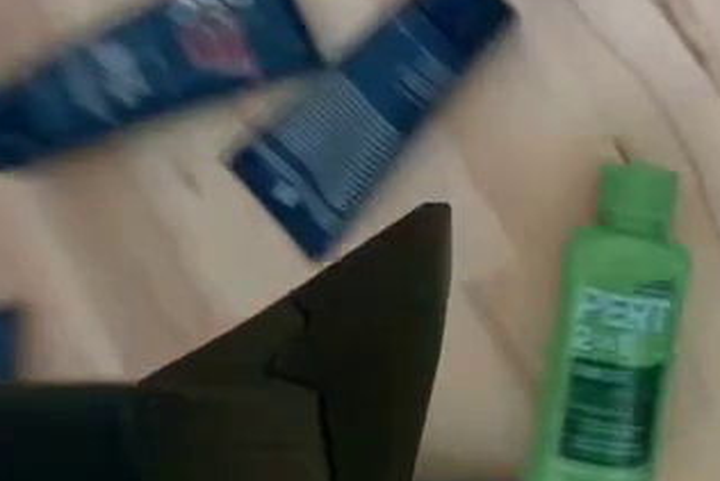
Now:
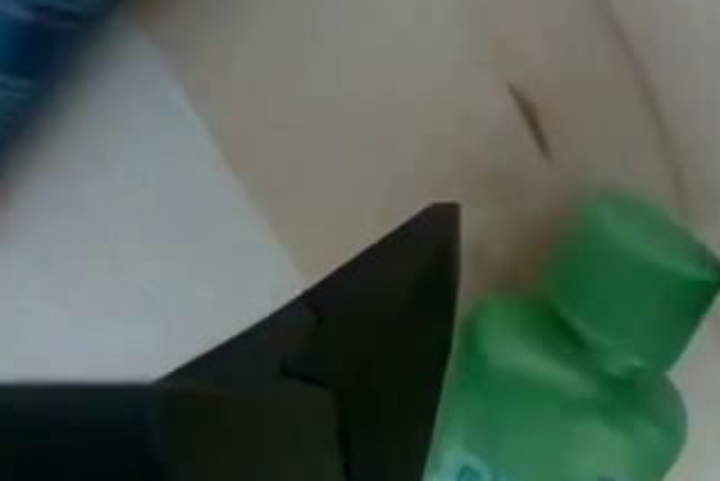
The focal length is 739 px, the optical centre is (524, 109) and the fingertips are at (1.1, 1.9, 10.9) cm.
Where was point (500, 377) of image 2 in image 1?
[592, 249]
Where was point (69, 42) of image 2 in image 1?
[421, 115]
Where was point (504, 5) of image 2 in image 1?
[609, 100]
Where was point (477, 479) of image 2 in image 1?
[595, 299]
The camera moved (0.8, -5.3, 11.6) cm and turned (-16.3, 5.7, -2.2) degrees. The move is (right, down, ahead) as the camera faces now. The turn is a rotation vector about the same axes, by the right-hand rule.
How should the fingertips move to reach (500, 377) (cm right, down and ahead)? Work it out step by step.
Same point in image 1: (592, 249)
Lens distortion: small
Without the rotation = (592, 249) rotated by (16.3, -5.7, 2.2) degrees = (516, 38)
Shift in y = 38 - 377 = -339 px
Pixels from centre = 38 - 109 = -71 px
Depth = (focal length · move down - pixels from centre · move ahead) / shift = (739 · (-5.3) - (-71) · 11.6) / (-339) = (-3916.7 - (-823.6)) / (-339) = -3093.1 / (-339) = 9.1 cm
Right of the camera = (x - centre x) · depth / focal length = (500 - 524) · 9.1 / 739 = -0.3 cm
Down from the camera = (y - centre y) · depth / focal length = (377 - 109) · 9.1 / 739 = 3.3 cm
From the fingertips = (right, down, depth) - fingertips = (-0.3, 3.3, 9.1) - (1.1, 1.9, 10.9) = (-1.4, 1.4, -1.8) cm
Between the fingers? yes
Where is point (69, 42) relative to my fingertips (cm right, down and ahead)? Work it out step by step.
Same point in image 1: (421, 115)
Lens distortion: small
Without the rotation = (421, 115) rotated by (16.3, -5.7, 2.2) degrees = (342, -109)
Shift in x = 342 - 69 = 273 px
Pixels from centre = 342 - 524 = -182 px
Depth = (focal length · move right - pixels from centre · move ahead) / shift = (739 · 0.8 - (-182) · 11.6) / 273 = (591.2 - (-2111.2)) / 273 = 2702.4 / 273 = 9.9 cm
Right of the camera = (x - centre x) · depth / focal length = (69 - 524) · 9.9 / 739 = -6.1 cm
Down from the camera = (y - centre y) · depth / focal length = (42 - 109) · 9.9 / 739 = -0.9 cm
From the fingertips = (right, down, depth) - fingertips = (-6.1, -0.9, 9.9) - (1.1, 1.9, 10.9) = (-7.2, -2.8, -1.0) cm
Between the fingers? no
